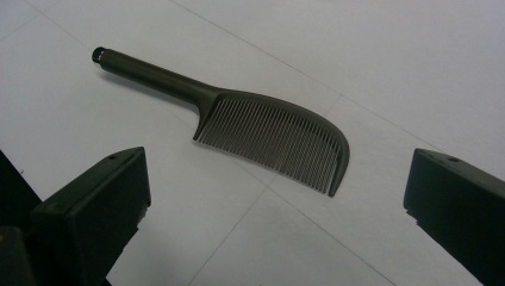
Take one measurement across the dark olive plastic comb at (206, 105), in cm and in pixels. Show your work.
Actual span: about 21.7 cm
Opposite edges: (93, 59), (347, 164)
Apparent span = sqrt((347 - 93)^2 + (164 - 59)^2) = 275 px
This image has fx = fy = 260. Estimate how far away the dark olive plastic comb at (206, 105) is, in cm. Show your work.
Distance = focal length * actual span / apparent span = 260 * 21.7 / 275 = 20.5 cm
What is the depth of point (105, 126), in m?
0.208
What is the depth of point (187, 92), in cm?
19.8
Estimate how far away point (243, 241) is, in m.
0.165
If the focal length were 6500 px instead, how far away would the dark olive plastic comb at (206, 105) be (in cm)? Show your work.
Distance = focal length * actual span / apparent span = 6500 * 21.7 / 275 = 512.9 cm
